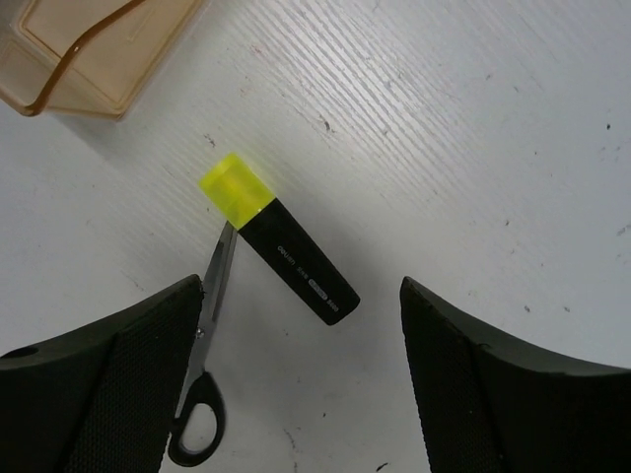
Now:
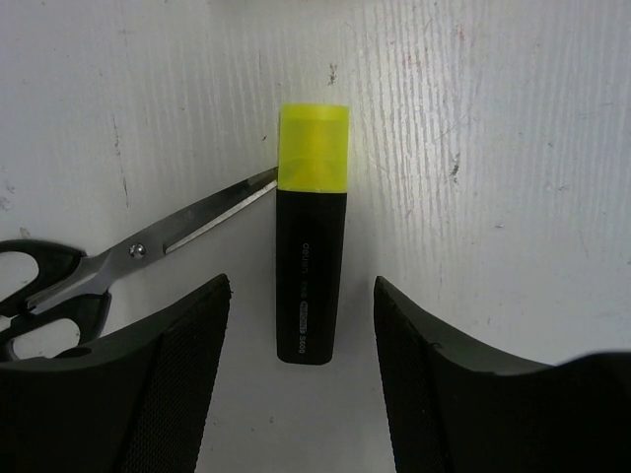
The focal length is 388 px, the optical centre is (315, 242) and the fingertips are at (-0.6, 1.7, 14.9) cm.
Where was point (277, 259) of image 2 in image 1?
[274, 269]
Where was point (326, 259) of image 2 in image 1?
[300, 245]
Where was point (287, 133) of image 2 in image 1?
[214, 195]
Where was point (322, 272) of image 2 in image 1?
[305, 254]
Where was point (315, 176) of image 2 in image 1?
[250, 204]
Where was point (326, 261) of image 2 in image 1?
[301, 246]
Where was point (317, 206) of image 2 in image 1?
[266, 219]
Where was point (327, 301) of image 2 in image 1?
[324, 268]
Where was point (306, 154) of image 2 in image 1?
[233, 197]
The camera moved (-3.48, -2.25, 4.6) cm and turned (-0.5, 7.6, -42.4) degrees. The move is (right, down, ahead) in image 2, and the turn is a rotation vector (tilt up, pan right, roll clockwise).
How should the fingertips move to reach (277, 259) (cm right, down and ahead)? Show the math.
Same point in image 1: (274, 269)
Lens distortion: small
With the camera's turn undone = (274, 269) rotated by (0.5, -7.6, 42.4) degrees = (219, 212)
Disparity in x = 219 - 277 = -58 px
Pixels from centre = 219 - 315 = -96 px
Depth = (focal length × move right - pixels from centre × move ahead) / disparity = (388 × (-3.48) - (-96) × 4.6) / (-58) = (-1350.24 - (-441.6)) / (-58) = -908.64 / (-58) = 15.7 cm
Right of the camera = (x - centre x) × depth / focal length = (277 - 315) × 15.7 / 388 = -1.5 cm
Down from the camera = (y - centre y) × depth / focal length = (259 - 242) × 15.7 / 388 = 0.7 cm
Offset = (right, down, depth) - fingertips = (-1.5, 0.7, 15.7) - (-0.6, 1.7, 14.9) = (-0.9, -1.0, 0.8) cm
Between the fingers? maybe
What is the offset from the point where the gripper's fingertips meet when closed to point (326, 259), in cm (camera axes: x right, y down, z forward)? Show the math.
Same point in image 1: (300, 245)
Lens distortion: small
With the camera's turn undone = (300, 245) rotated by (0.5, -7.6, 42.4) degrees = (256, 213)
Disparity in x = 256 - 326 = -70 px
Pixels from centre = 256 - 315 = -59 px
Depth = (focal length × move right - pixels from centre × move ahead) / disparity = (388 × (-3.48) - (-59) × 4.6) / (-70) = (-1350.24 - (-271.4)) / (-70) = -1078.84 / (-70) = 15.4 cm
Right of the camera = (x - centre x) × depth / focal length = (326 - 315) × 15.4 / 388 = 0.4 cm
Down from the camera = (y - centre y) × depth / focal length = (259 - 242) × 15.4 / 388 = 0.7 cm
Offset = (right, down, depth) - fingertips = (0.4, 0.7, 15.4) - (-0.6, 1.7, 14.9) = (1.0, -1.0, 0.5) cm
Between the fingers? maybe
